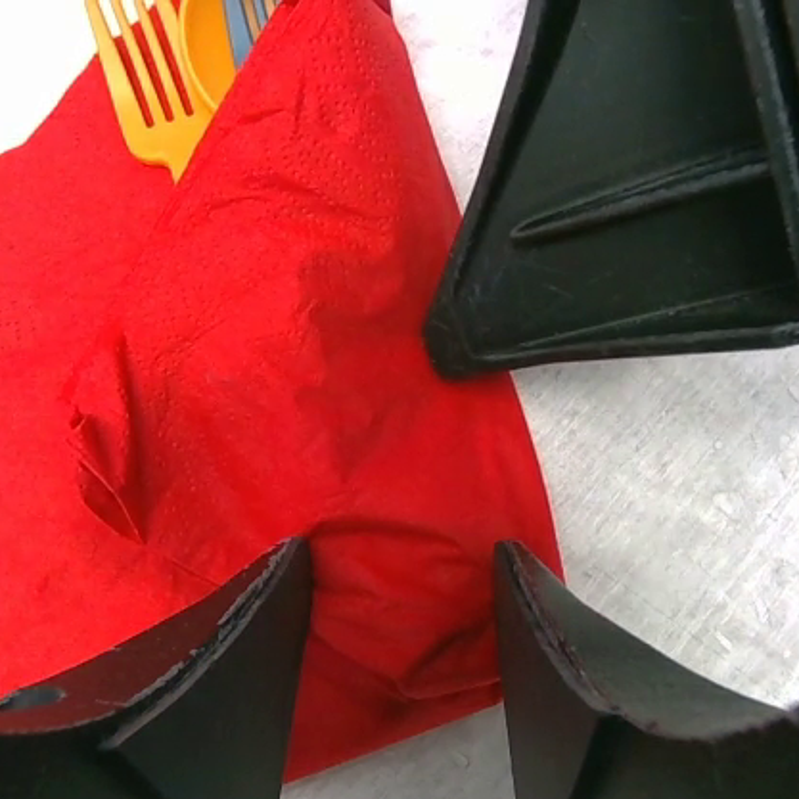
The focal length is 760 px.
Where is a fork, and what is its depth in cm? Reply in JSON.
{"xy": [161, 125], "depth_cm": 17.1}
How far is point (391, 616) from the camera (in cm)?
14.6
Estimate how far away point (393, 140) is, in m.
0.153
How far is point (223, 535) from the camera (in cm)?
14.9
